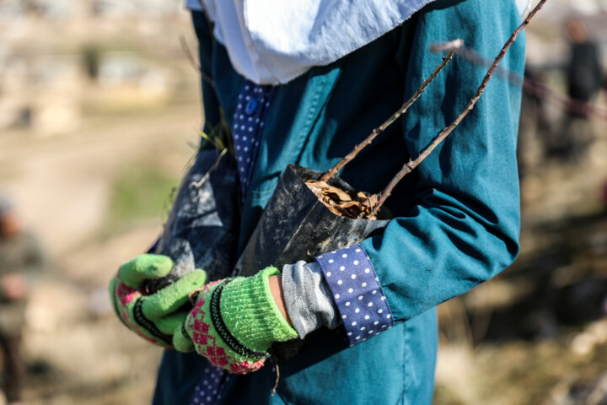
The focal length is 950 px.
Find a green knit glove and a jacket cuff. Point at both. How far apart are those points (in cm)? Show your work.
Green knit glove: at (234, 323), depth ≈ 105.7 cm
Jacket cuff: at (356, 293), depth ≈ 104.2 cm
Offset in the image plane ≈ 13.9 cm
Depth offset = 105.7 − 104.2 = 1.5 cm
Total distance = √(offset in the image plane² + depth offset²) = √(13.9² + 1.5²) = 14.0 cm
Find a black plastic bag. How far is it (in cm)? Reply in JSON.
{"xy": [301, 232], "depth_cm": 106.5}
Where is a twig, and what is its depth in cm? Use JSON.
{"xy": [398, 114], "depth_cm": 105.3}
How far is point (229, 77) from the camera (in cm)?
128.6
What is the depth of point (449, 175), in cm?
105.0
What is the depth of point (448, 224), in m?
1.046
